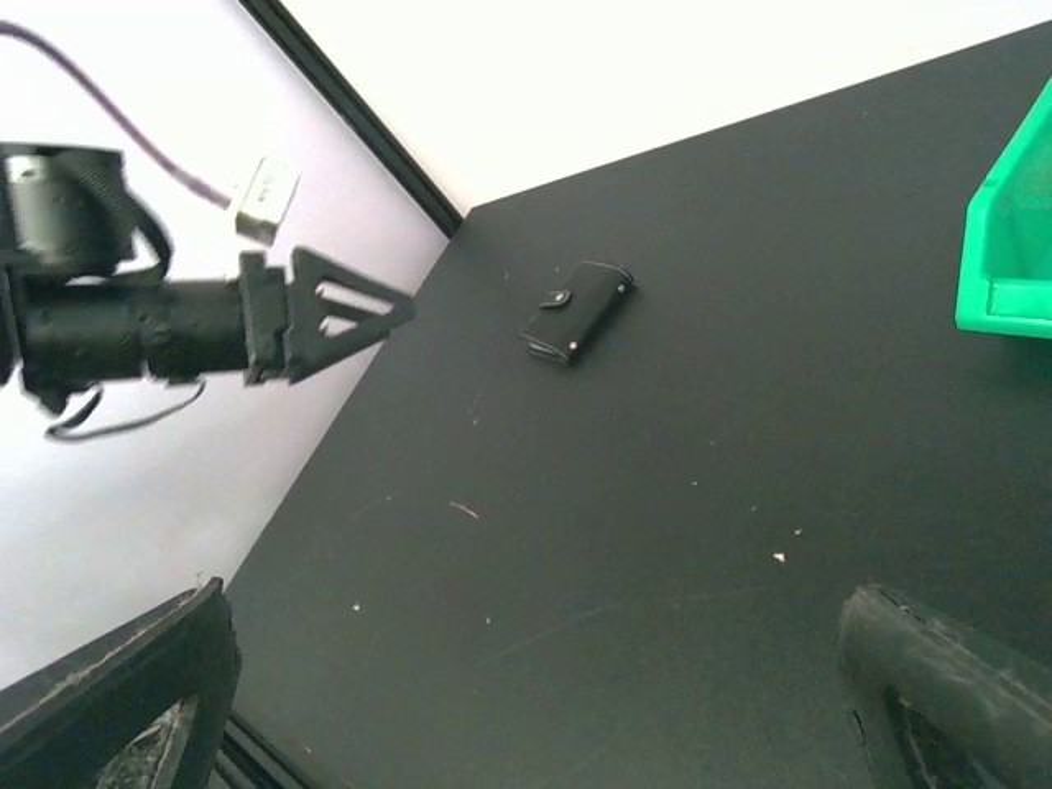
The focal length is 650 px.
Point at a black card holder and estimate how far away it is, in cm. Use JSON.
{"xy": [567, 319], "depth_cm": 61.1}
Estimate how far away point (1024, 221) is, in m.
0.354
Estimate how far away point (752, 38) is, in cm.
62.1
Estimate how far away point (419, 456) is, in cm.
65.3
